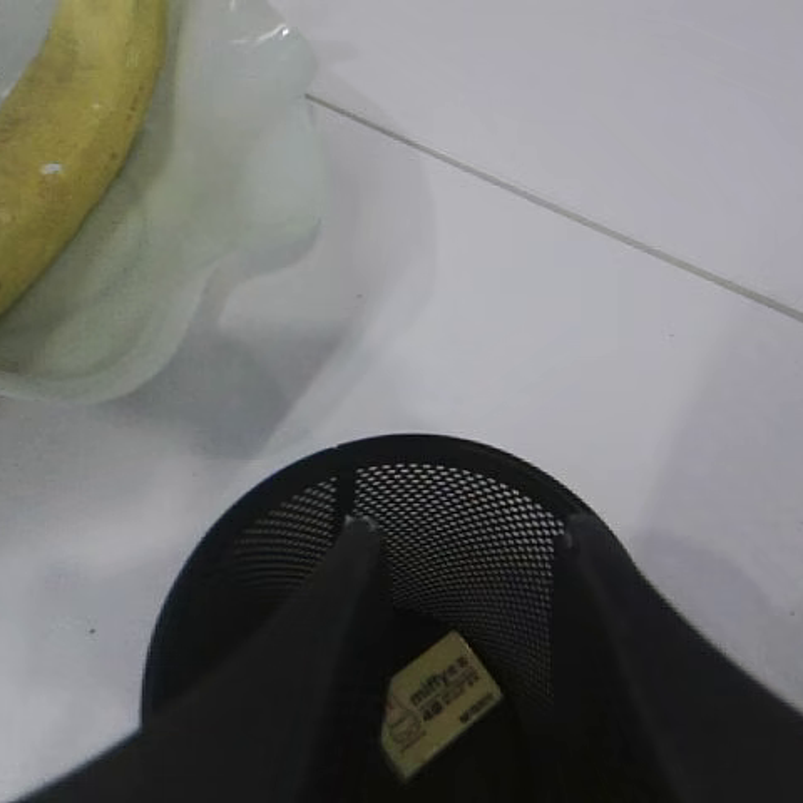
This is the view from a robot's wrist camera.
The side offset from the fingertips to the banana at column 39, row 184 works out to 0.13m left.
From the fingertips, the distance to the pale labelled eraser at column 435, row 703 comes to 0.11m.
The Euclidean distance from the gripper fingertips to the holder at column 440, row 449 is 0.04m.
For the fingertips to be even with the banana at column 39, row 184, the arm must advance 0.17m.
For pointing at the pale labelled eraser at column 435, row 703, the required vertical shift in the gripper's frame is down.
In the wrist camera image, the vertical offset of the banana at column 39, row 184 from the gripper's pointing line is 0.02m up.
